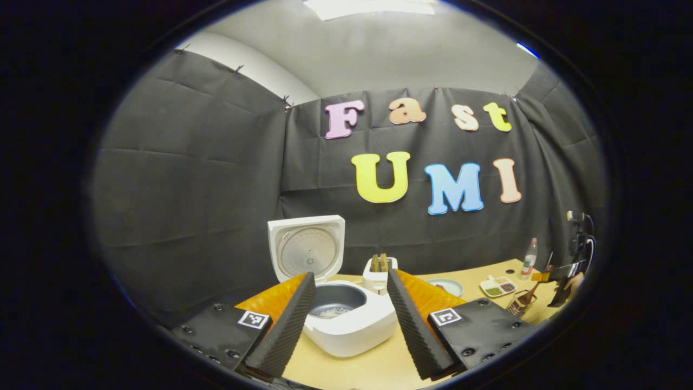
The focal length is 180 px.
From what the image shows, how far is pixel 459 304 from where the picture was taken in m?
0.071

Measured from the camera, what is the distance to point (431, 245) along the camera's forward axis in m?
0.916

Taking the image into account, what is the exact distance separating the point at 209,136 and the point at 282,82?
2184mm

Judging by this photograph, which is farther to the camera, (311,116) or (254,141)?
(311,116)

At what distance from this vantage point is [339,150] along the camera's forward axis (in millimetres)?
1158

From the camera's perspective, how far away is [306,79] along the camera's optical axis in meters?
2.420

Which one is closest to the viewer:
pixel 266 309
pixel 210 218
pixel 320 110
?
pixel 266 309

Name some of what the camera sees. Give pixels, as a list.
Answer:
- holder (518, 307)
- white rice cooker (352, 325)

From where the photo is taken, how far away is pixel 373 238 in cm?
102.1

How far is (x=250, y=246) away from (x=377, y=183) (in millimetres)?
918

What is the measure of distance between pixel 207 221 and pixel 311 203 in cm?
69.8

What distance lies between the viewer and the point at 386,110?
1063mm

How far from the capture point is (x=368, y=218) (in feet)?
3.411

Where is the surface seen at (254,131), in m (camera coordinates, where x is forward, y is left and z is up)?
(1.025, 0.656, 0.529)

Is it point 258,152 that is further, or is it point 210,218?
point 258,152

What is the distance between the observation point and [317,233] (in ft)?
1.823

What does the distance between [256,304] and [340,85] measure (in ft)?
11.279

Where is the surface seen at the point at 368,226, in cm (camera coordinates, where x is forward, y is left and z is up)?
(103.7, -13.2, -20.4)
